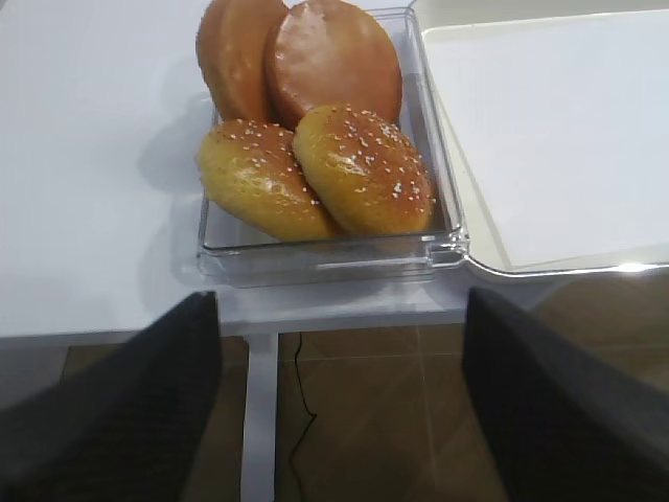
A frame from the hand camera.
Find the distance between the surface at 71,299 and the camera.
29.8 centimetres

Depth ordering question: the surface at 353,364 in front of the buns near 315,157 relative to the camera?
No

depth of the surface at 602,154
33.3 centimetres

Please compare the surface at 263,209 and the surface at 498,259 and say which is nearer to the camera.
The surface at 263,209

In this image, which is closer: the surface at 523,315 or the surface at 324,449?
The surface at 523,315

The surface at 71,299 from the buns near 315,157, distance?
16.9 centimetres

